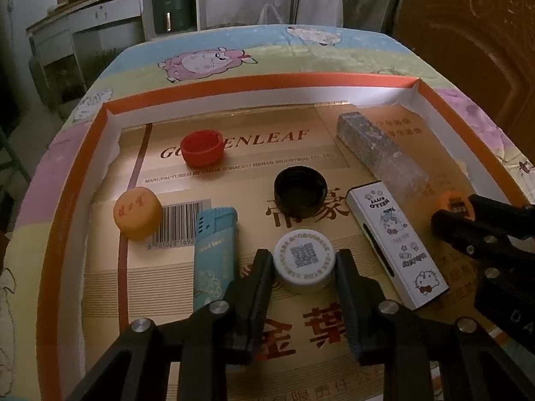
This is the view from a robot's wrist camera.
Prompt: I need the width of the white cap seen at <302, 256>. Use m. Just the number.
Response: 0.028

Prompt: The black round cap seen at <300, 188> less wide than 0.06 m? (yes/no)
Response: Yes

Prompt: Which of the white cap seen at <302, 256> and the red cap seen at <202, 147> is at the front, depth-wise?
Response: white cap

